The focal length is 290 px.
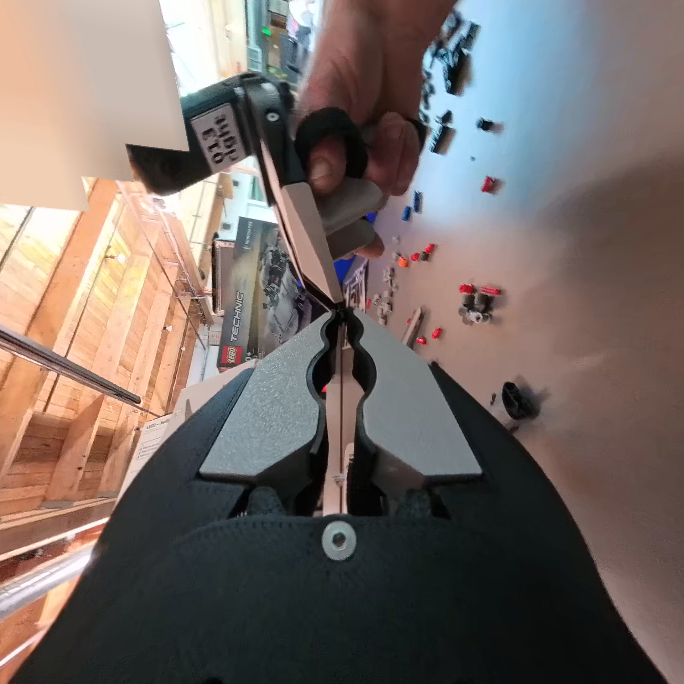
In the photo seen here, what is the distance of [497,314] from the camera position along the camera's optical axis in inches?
7.49

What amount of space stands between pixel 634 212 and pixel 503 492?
0.14 meters

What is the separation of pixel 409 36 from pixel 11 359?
4.32 meters

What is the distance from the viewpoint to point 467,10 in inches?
10.25

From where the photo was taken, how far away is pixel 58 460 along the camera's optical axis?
143.38 inches

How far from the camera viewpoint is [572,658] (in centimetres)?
3.8

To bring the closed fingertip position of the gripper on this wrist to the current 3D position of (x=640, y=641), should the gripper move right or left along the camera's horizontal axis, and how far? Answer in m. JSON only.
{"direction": "right", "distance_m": 0.110}

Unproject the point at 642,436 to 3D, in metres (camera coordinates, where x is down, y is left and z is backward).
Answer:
(0.036, -0.116, -0.111)

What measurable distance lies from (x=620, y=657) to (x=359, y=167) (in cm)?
19.4

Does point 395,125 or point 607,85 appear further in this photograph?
point 395,125

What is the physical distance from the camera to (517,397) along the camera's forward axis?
0.16 metres

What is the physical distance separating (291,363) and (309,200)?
0.314 feet

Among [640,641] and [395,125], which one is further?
[395,125]

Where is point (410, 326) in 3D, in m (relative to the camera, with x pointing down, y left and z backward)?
(-0.016, -0.071, -0.295)

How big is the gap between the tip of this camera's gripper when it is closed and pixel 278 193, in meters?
0.08

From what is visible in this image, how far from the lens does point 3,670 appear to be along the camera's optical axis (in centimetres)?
283.0

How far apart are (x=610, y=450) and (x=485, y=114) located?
24.4 cm

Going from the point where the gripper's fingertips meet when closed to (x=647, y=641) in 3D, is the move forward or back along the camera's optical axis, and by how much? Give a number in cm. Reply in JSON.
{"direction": "back", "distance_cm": 4.8}

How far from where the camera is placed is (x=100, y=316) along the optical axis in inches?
166.97

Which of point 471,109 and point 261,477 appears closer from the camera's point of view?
point 261,477

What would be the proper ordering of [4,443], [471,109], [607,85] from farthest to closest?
1. [4,443]
2. [471,109]
3. [607,85]

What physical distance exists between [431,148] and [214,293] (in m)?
0.86

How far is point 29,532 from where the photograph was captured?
90.24 inches

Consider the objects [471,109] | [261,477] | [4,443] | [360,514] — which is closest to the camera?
[261,477]

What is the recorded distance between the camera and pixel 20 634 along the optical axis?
3.00m

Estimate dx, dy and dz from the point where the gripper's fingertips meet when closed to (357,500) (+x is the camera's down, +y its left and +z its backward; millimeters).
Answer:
(205, -18, -192)

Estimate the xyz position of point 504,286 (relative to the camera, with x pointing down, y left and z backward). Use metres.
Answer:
(-0.036, -0.106, -0.186)
